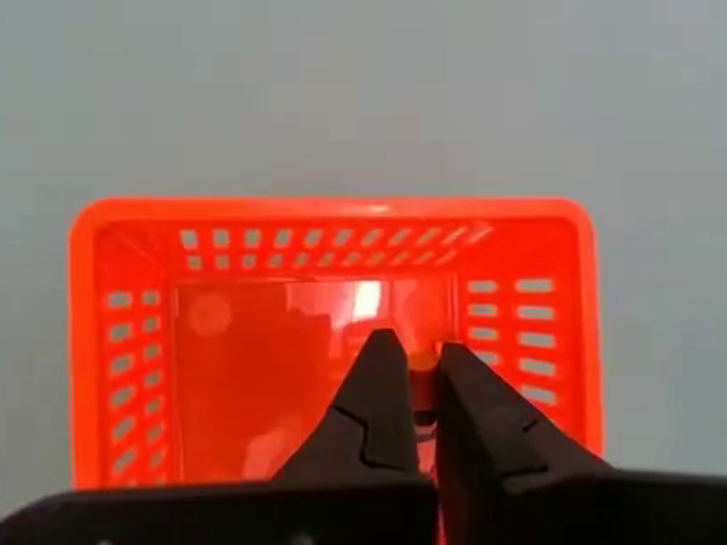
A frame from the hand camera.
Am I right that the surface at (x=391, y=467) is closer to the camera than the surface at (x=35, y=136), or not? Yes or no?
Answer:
yes
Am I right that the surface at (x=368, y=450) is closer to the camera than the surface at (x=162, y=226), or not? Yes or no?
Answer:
yes
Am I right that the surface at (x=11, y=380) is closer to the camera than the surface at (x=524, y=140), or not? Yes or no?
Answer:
yes
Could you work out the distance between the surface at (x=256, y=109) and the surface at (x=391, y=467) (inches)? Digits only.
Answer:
5.2
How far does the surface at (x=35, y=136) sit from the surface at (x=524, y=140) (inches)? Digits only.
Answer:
5.7
